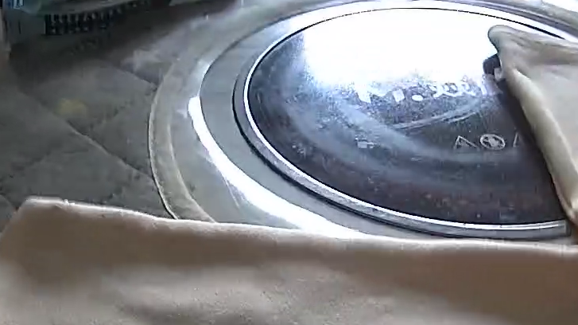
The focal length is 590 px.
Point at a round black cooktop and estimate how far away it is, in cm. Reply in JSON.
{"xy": [381, 111], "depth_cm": 29.7}
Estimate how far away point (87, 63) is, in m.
0.345
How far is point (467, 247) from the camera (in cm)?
19.8
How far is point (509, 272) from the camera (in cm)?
19.1
